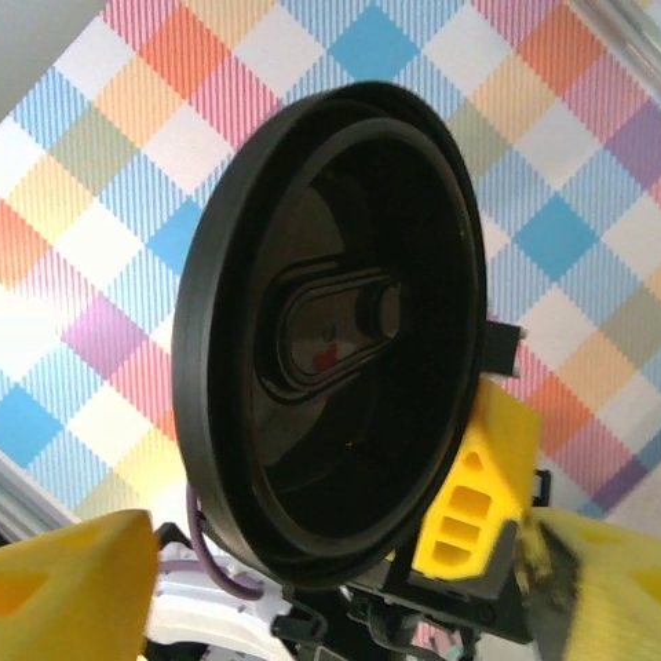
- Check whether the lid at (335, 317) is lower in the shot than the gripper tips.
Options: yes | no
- no
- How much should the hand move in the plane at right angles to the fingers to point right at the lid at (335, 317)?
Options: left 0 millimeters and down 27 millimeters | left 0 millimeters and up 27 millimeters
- left 0 millimeters and up 27 millimeters
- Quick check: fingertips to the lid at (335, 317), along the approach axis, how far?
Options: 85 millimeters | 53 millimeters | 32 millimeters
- 32 millimeters
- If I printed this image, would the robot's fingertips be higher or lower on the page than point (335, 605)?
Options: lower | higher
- higher
